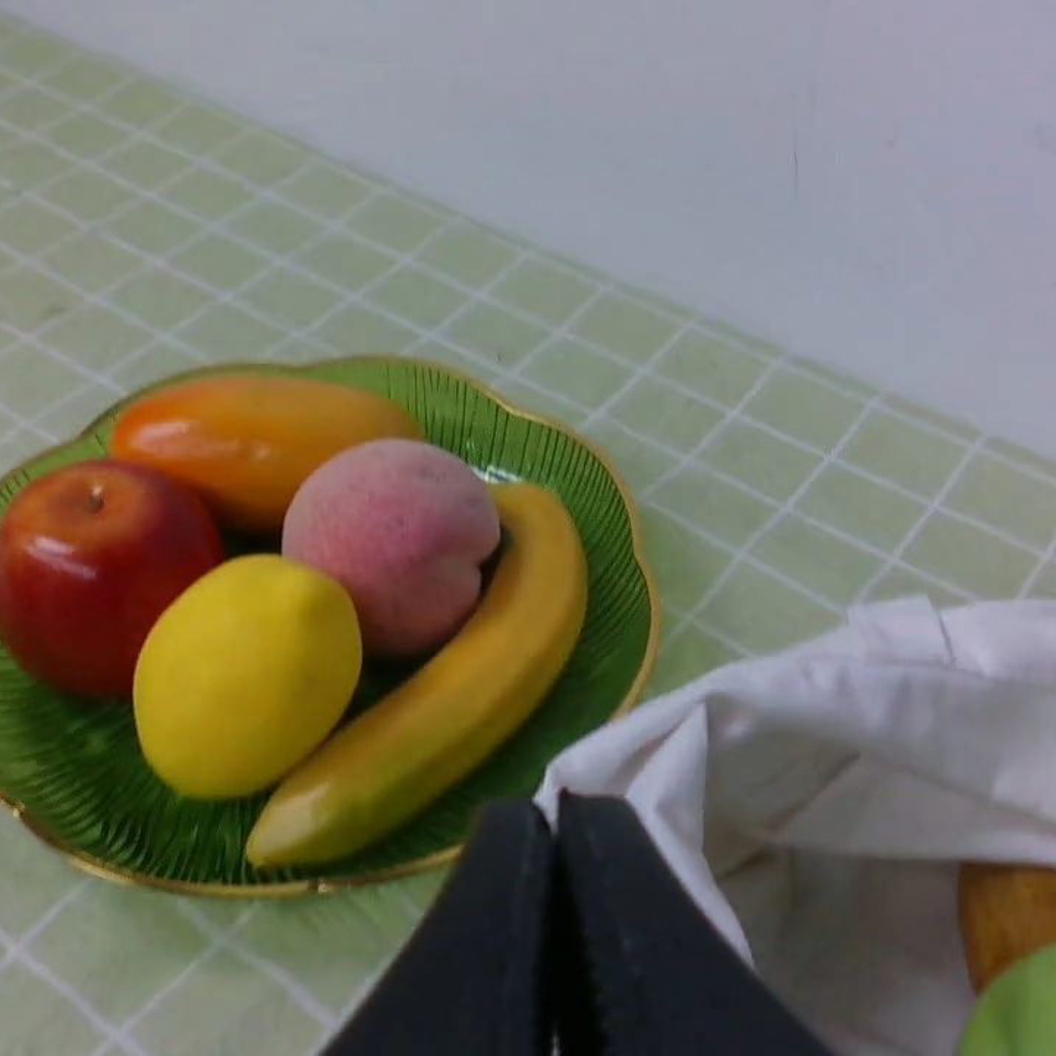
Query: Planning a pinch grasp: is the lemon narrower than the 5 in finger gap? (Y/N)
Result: Y.
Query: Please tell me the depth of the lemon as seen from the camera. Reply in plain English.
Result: Estimated at 15.7 in.
